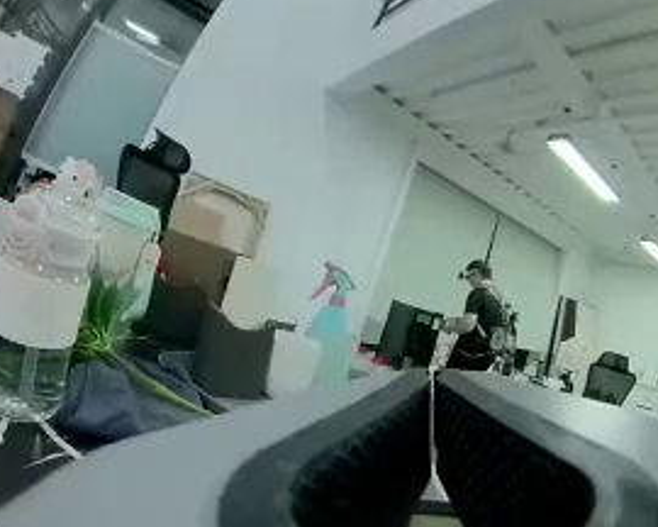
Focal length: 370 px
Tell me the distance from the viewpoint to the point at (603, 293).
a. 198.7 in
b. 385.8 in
a
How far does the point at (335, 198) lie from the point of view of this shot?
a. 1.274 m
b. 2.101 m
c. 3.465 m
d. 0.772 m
c
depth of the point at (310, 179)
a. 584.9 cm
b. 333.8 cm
b
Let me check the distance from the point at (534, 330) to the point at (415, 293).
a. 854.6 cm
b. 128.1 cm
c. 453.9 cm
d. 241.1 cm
d
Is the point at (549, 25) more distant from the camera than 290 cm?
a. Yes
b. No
b
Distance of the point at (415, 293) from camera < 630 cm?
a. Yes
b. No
a
